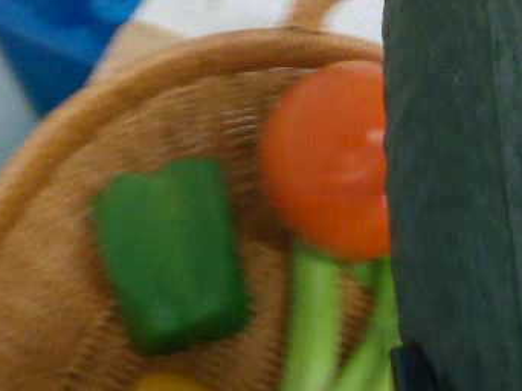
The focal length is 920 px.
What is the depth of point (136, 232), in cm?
41.1
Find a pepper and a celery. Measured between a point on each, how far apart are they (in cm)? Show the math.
Pepper: pixel (171, 251), depth ≈ 40.9 cm
Celery: pixel (328, 338), depth ≈ 44.2 cm
Offset in the image plane ≈ 8.0 cm
Depth offset = 44.2 - 40.9 = 3.3 cm
Distance = sqrt(offset in the image plane^2 + depth offset^2) = sqrt(8.0^2 + 3.3^2) = 8.7 cm
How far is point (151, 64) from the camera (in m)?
0.430
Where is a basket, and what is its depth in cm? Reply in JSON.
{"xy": [0, 387], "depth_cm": 43.4}
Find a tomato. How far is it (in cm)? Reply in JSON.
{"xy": [328, 161], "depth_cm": 39.8}
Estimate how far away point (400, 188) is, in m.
0.200
